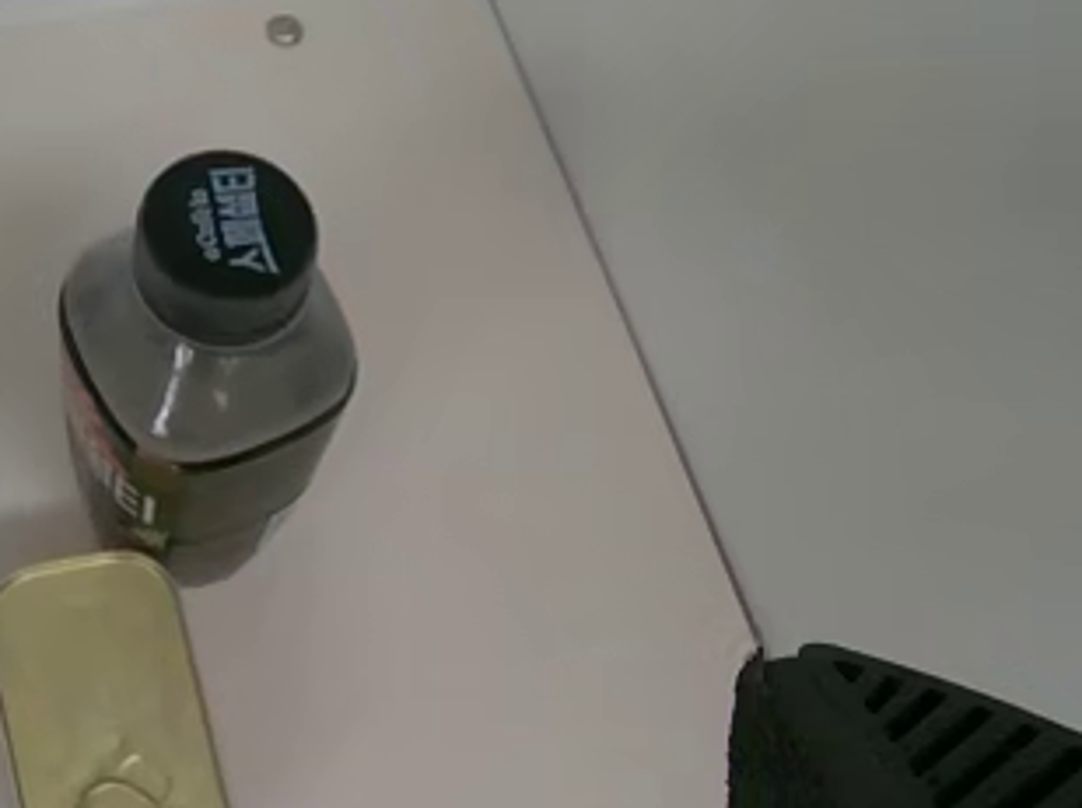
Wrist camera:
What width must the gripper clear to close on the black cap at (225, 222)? About 39 millimeters
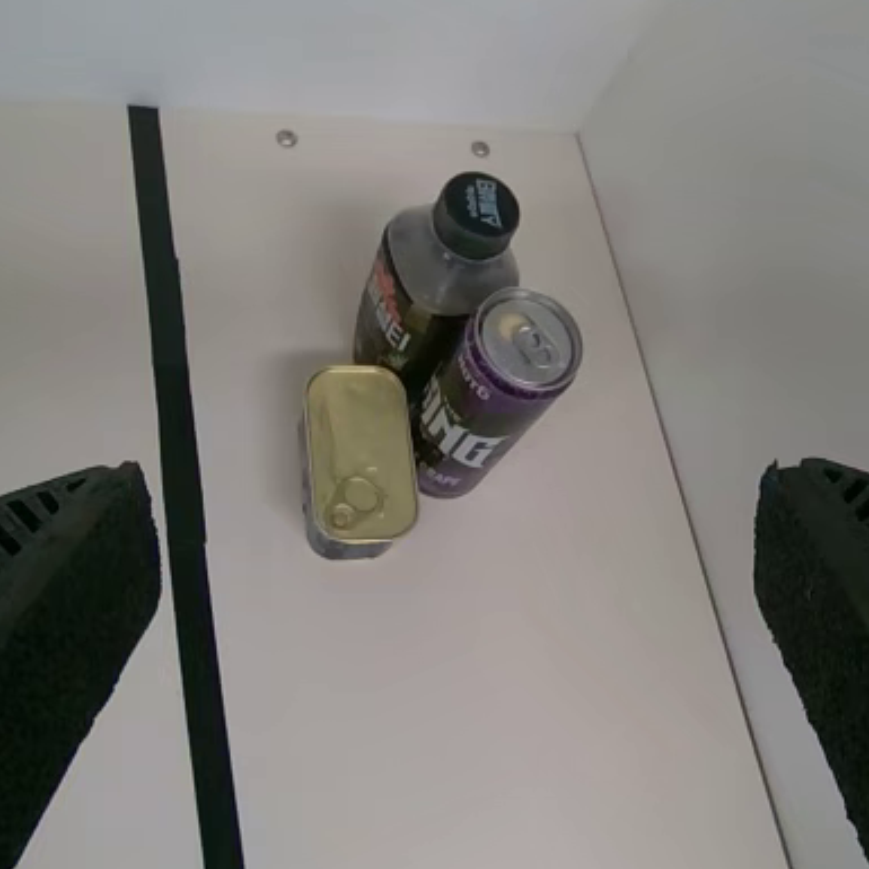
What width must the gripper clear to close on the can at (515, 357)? About 49 millimeters
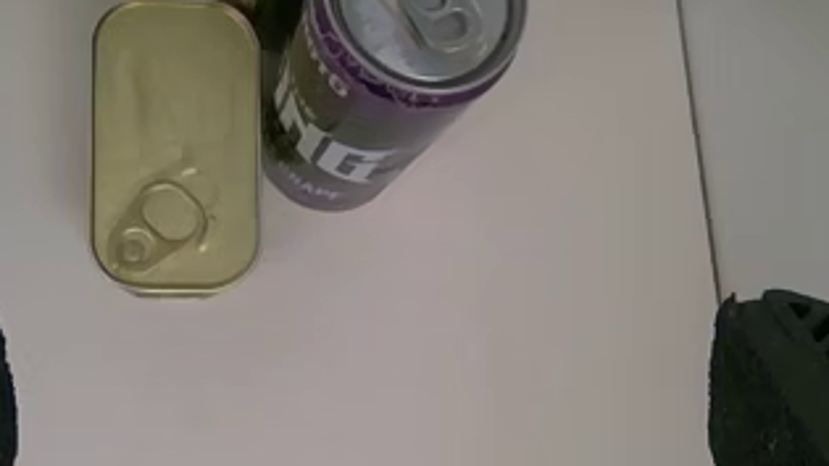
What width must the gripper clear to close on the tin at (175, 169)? About 54 millimeters
